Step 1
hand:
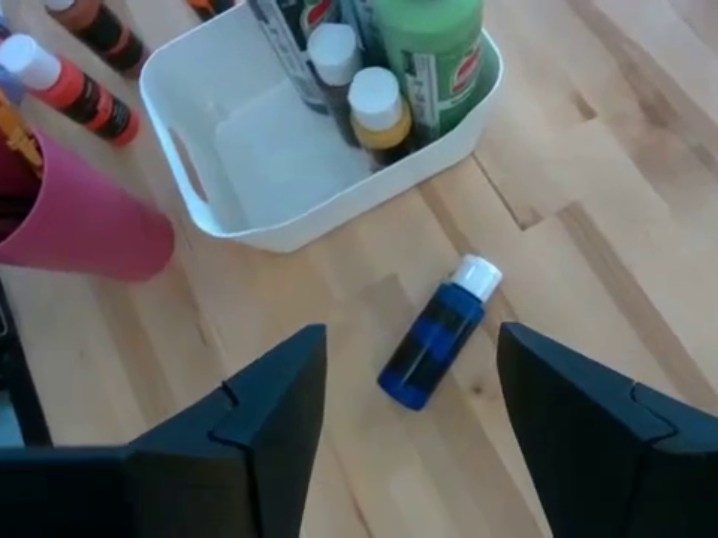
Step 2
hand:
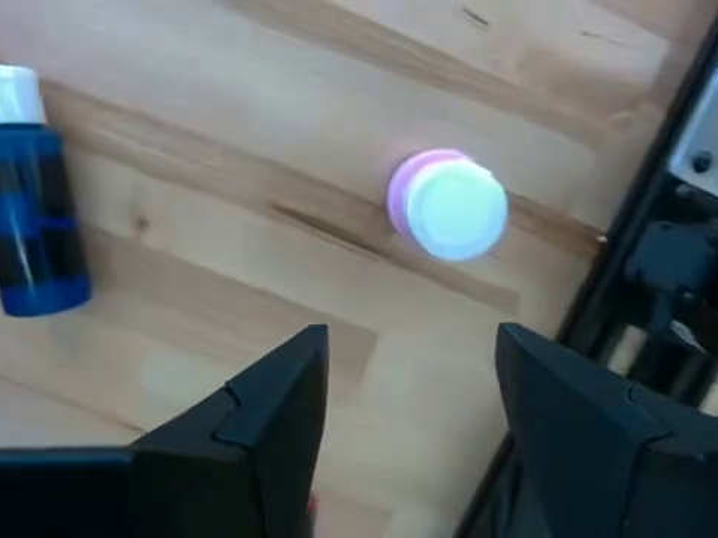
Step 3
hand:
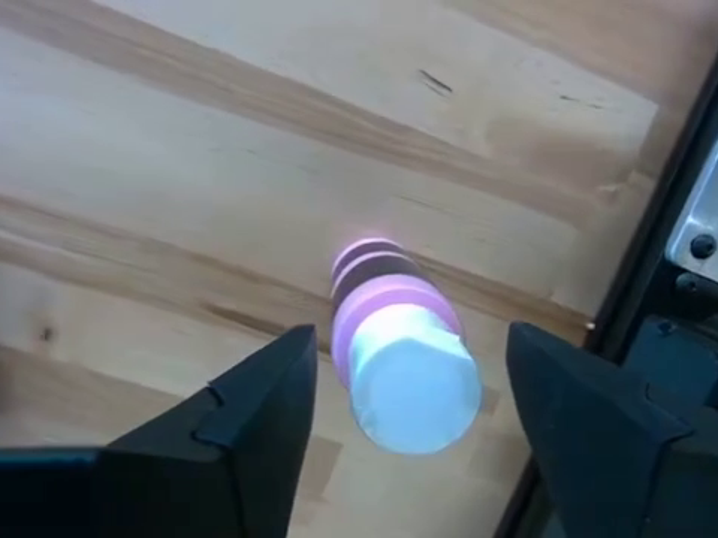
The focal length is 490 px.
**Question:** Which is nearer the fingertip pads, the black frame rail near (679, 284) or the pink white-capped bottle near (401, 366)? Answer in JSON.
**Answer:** {"answer": "pink white-capped bottle"}

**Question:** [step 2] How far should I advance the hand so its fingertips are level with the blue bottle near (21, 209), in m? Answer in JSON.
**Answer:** {"answer_m": 0.091}

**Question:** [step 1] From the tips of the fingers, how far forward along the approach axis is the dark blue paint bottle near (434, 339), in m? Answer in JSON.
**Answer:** {"answer_m": 0.160}

